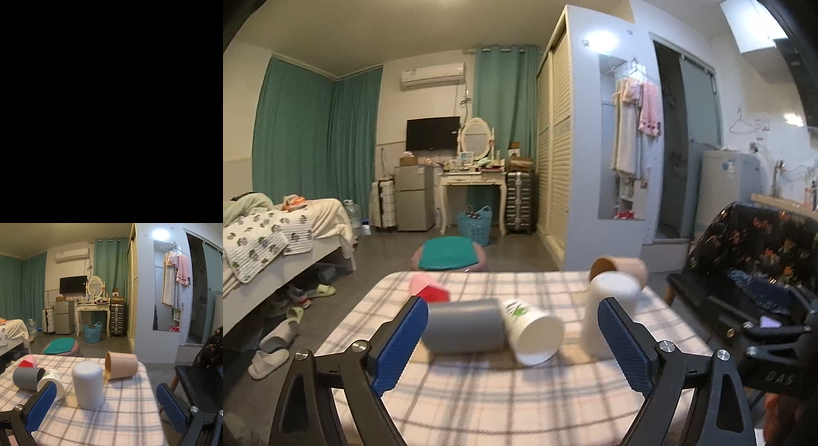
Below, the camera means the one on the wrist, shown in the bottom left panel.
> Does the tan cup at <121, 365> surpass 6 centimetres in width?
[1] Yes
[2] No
[1] Yes
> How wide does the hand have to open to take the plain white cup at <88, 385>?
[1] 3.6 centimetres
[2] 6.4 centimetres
[2] 6.4 centimetres
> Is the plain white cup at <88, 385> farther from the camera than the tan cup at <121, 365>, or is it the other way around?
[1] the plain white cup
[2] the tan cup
[2] the tan cup
